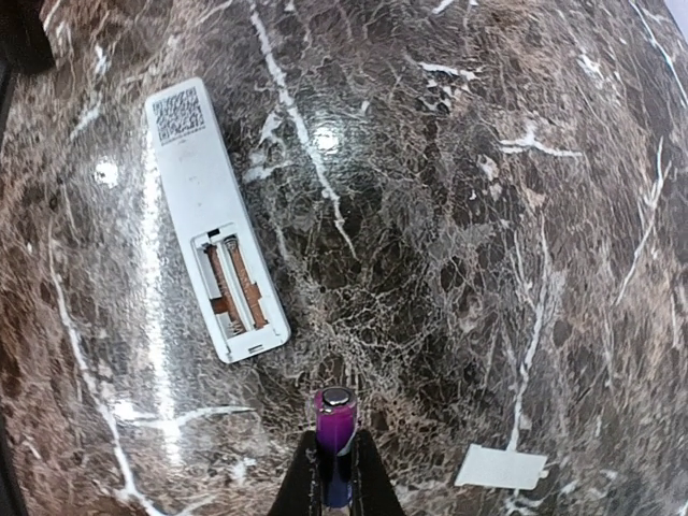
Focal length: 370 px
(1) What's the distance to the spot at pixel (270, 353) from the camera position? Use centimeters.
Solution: Looks like 18.2cm.
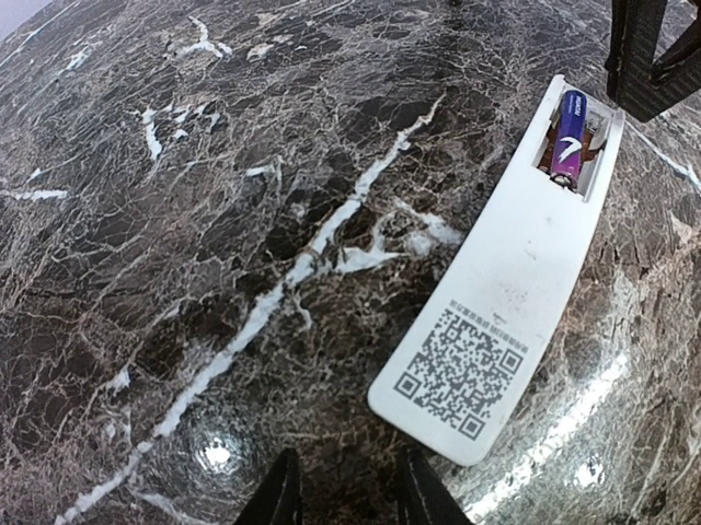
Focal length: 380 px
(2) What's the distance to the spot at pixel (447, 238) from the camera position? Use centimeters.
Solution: Looks like 12.5cm.
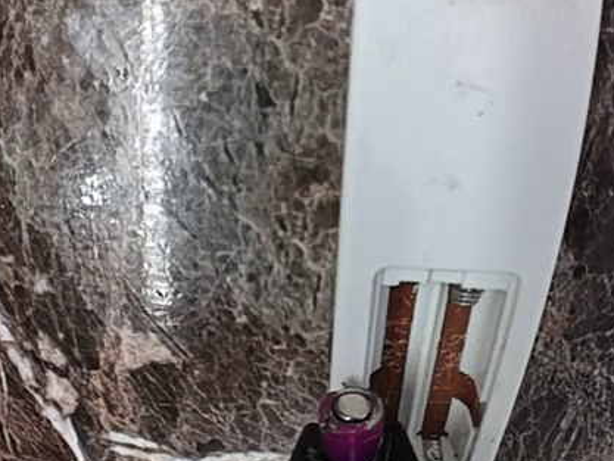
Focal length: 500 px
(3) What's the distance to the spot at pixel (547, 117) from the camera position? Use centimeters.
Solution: Looks like 6.7cm.
